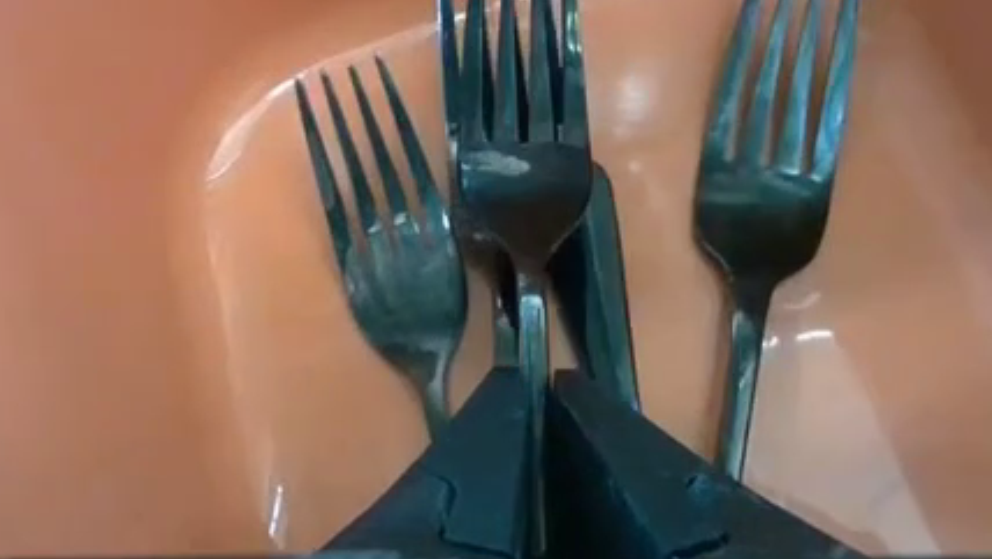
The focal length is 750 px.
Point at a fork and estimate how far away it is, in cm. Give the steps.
Position in the image: (766, 182)
Edges: (696, 192), (825, 218)
Span in the image = √((825 − 696)² + (218 − 192)²) = 132 px
Real span ≈ 2.4 cm
Depth = focal length × real span / span in the image = 750 × 2.4 / 132 = 13.6 cm
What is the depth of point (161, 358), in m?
0.13
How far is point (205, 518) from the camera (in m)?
0.13
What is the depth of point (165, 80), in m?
0.14
